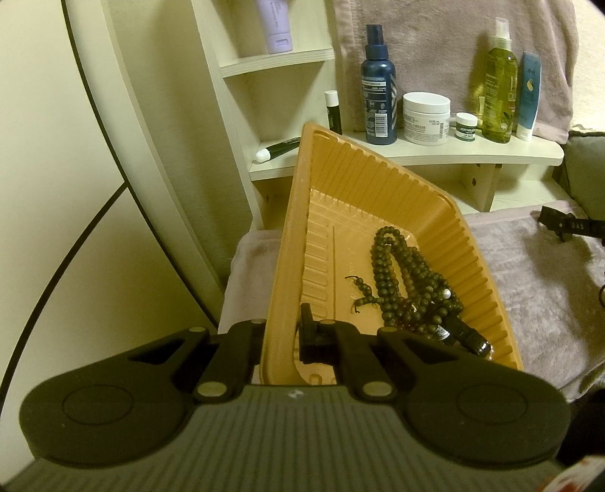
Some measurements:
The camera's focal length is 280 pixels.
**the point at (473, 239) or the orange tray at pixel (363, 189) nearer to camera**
point at (473, 239)

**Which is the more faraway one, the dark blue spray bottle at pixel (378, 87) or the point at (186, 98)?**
point at (186, 98)

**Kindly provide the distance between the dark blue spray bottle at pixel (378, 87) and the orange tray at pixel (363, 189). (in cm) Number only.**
12.1

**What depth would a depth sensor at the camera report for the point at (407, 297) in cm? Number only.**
24.2

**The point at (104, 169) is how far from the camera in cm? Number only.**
33.0

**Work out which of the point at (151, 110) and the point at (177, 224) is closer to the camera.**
point at (151, 110)

